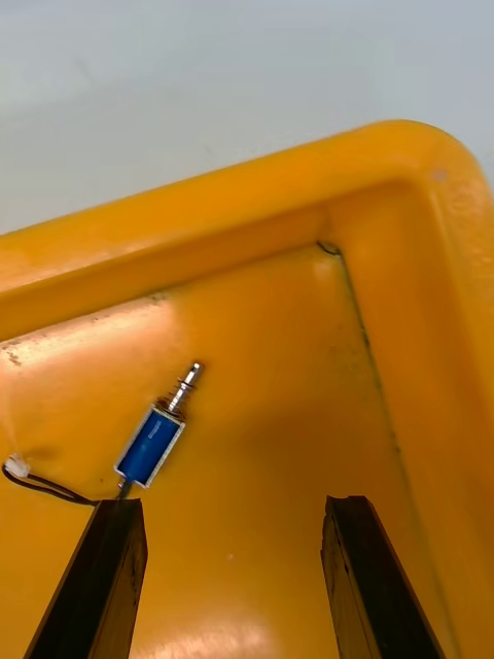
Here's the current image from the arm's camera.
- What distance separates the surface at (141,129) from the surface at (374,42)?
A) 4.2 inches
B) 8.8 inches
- A
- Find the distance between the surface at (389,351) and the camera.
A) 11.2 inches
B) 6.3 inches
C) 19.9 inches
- B
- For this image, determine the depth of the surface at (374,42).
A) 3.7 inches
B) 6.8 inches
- B
